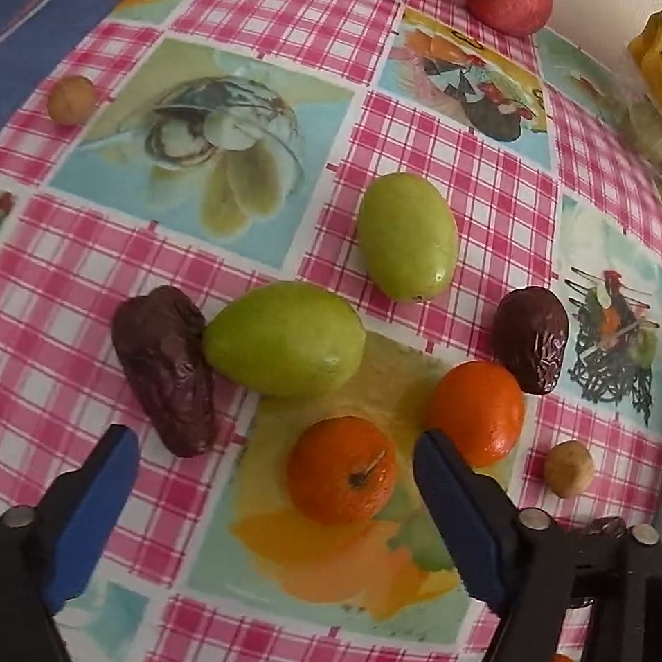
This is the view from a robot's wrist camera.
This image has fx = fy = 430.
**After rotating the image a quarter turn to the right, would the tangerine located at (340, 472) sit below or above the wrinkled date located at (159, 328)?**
Below

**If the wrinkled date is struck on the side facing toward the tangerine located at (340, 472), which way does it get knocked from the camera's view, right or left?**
Left

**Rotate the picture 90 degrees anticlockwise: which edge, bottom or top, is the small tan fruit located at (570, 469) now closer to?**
Top

